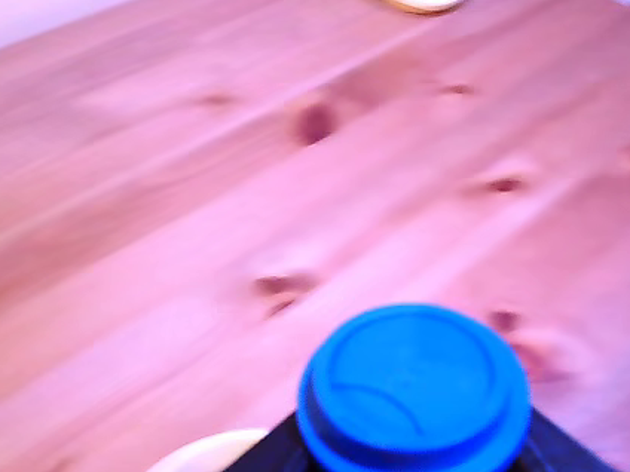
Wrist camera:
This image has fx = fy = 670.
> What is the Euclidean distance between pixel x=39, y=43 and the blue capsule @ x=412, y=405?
52.7 centimetres
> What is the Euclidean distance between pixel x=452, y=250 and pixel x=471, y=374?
30.3 centimetres
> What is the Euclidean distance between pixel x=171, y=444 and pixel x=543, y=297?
20.9 centimetres
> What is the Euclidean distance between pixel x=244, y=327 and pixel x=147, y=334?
5.0 centimetres
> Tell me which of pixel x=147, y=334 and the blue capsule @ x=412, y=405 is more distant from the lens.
pixel x=147, y=334
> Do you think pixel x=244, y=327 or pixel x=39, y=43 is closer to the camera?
pixel x=244, y=327
